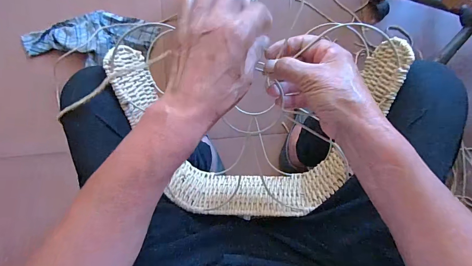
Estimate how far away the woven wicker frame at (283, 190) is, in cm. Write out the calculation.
Edges: (103, 68), (413, 60)
Physical span ≈ 45.8 cm
Span in the image = √((413 - 103)² + (68 - 60)²) = 310 px
Focal length ≈ 290 px
Depth = focal length × physical span / span in the image = 290 × 45.8 / 310 = 42.8 cm
